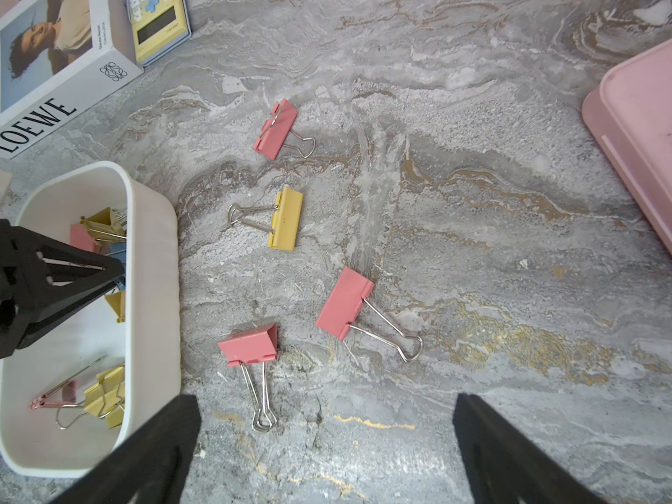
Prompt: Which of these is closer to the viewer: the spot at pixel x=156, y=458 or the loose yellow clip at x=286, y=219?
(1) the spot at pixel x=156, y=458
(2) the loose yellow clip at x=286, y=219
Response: 1

